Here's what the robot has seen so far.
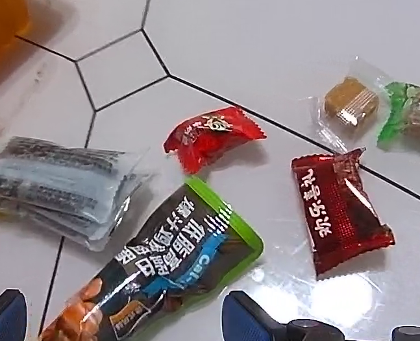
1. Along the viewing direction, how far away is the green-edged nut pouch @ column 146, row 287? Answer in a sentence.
The estimated depth of the green-edged nut pouch @ column 146, row 287 from the camera is 7.1 inches.
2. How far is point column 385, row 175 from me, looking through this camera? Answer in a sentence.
In camera coordinates, point column 385, row 175 has a depth of 8.3 inches.
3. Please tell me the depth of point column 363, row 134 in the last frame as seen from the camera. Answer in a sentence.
The distance from the camera to point column 363, row 134 in the last frame is 8.8 inches.
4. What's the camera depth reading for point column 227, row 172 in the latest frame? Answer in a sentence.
From where the picture was taken, point column 227, row 172 in the latest frame is about 8.9 inches away.
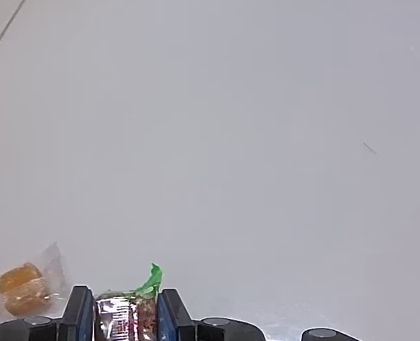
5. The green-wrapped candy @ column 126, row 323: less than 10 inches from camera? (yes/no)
yes
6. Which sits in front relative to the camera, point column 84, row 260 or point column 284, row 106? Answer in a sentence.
Between point column 284, row 106 and point column 84, row 260, the nearer to the camera turns out to be point column 84, row 260.
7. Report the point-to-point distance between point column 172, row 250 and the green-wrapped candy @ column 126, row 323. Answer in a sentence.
A straight line from point column 172, row 250 to the green-wrapped candy @ column 126, row 323 would be 4.1 inches long.
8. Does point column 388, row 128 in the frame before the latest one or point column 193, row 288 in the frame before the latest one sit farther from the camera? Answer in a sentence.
Of the two, point column 388, row 128 in the frame before the latest one and point column 193, row 288 in the frame before the latest one, the farther is point column 388, row 128 in the frame before the latest one.
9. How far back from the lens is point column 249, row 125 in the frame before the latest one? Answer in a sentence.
Along the camera's viewing axis, point column 249, row 125 in the frame before the latest one is 8.6 inches out.
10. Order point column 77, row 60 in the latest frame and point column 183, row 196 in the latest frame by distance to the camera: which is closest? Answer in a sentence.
For point column 77, row 60 in the latest frame versus point column 183, row 196 in the latest frame, closer to the camera is point column 183, row 196 in the latest frame.
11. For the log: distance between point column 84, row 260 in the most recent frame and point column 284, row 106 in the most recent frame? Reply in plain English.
Straight-line distance, point column 84, row 260 in the most recent frame to point column 284, row 106 in the most recent frame: 5.4 inches.
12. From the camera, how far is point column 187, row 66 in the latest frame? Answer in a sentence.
In camera coordinates, point column 187, row 66 in the latest frame has a depth of 12.1 inches.
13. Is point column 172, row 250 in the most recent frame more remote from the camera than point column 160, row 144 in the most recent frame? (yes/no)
no
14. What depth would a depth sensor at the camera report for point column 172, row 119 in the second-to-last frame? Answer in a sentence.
From where the picture was taken, point column 172, row 119 in the second-to-last frame is about 9.7 inches away.
